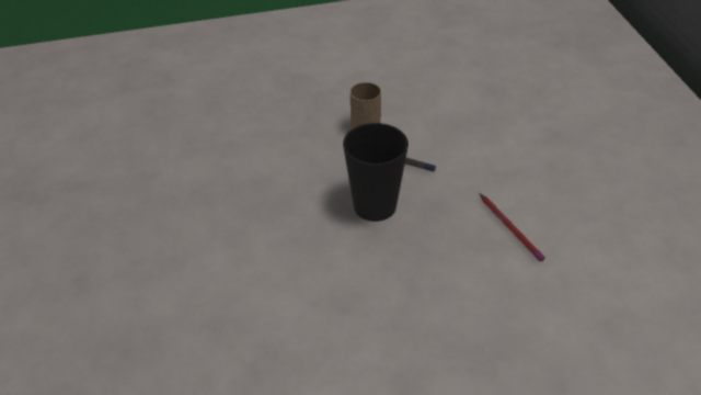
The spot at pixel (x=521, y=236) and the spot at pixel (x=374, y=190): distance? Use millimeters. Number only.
172
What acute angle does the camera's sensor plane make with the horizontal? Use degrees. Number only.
46
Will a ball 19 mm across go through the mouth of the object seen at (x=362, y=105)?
Yes.
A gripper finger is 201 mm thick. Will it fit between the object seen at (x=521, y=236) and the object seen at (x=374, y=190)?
No.
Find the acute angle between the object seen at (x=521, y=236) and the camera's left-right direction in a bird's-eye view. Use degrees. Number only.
62
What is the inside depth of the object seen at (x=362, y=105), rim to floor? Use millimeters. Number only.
60
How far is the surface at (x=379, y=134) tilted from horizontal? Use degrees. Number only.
83
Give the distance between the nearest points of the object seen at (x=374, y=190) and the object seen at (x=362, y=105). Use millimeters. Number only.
89
